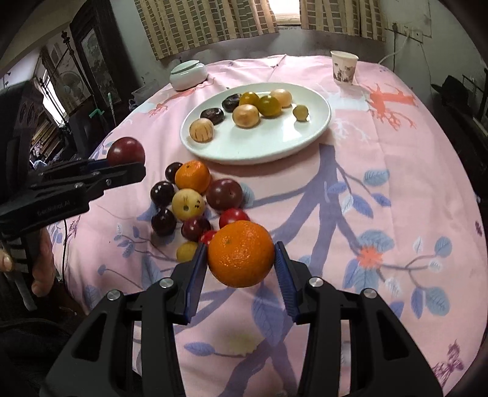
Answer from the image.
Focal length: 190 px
- In the image, to move the white oval plate at (277, 138) to the orange at (241, 250), is the direction down or up?
- Down.
- Measured from the camera, is the orange at (241, 250) closer or farther than the paper cup?
- Closer.
- Would a finger opening of 0.1 metres be wide enough for the orange at (241, 250)? Write 1 for yes and 0 for no.
- 1
- Horizontally, relative to the paper cup, is the orange at (241, 250) left or right in the picture?
- Left.
- Looking through the camera, how would the white oval plate at (277, 138) have to move, left/right, up/down and forward/back, to end up at the paper cup at (344, 62)? In metres, please.
- 0.193 metres to the right / 0.234 metres up / 0.036 metres forward.
